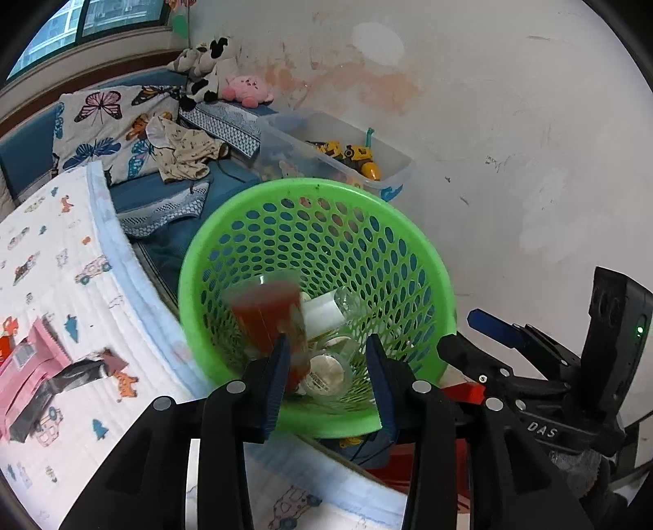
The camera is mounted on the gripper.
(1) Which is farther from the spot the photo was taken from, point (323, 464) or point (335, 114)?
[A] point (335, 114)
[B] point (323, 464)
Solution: A
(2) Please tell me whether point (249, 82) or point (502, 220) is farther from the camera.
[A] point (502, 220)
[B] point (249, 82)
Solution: B
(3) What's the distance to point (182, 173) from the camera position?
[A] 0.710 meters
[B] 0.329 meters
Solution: A
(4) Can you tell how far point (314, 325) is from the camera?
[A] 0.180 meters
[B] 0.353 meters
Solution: B
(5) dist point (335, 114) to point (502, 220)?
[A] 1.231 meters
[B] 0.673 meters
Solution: B
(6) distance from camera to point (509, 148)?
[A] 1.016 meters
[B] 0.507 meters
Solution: B
